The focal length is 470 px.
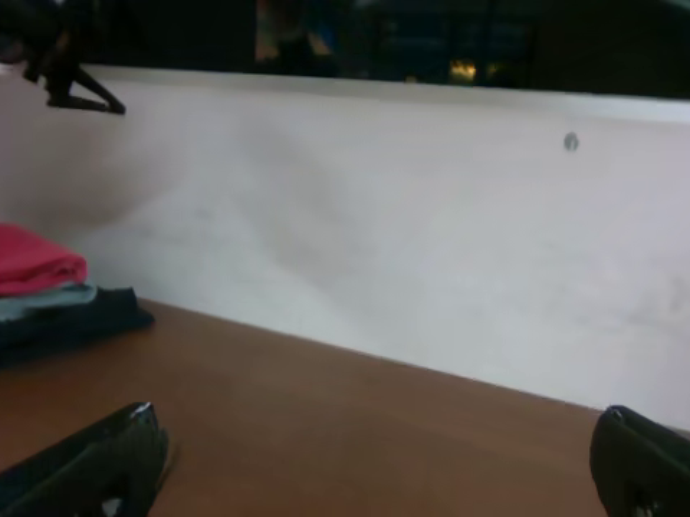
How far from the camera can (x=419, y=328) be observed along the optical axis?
66.1cm

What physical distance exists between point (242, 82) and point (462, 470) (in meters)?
0.583

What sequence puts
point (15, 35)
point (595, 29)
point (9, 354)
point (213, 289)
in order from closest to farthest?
point (15, 35)
point (595, 29)
point (9, 354)
point (213, 289)

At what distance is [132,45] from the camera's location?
0.791 metres

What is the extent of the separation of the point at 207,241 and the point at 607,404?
633mm

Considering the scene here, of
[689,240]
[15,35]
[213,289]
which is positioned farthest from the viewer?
[213,289]

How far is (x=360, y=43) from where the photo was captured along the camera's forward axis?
0.656m

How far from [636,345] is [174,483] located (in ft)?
1.755

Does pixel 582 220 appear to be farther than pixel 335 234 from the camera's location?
No

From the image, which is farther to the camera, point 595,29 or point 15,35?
point 595,29

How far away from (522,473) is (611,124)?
39.5cm

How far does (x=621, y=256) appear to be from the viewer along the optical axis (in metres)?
0.536

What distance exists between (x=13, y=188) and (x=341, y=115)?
69.2 centimetres

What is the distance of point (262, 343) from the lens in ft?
2.324

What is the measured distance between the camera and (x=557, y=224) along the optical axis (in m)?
0.557

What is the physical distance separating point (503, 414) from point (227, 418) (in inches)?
12.84

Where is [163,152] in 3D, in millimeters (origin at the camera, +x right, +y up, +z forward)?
(-291, 170, 769)

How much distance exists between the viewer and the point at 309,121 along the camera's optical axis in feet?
2.155

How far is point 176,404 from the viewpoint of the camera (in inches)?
21.47

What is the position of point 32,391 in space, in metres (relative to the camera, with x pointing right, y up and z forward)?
(-0.354, -0.151, 0.552)

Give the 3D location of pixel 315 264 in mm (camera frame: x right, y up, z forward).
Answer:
(-43, -9, 705)

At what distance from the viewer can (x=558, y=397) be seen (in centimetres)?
60.3

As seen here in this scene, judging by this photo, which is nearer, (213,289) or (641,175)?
(641,175)
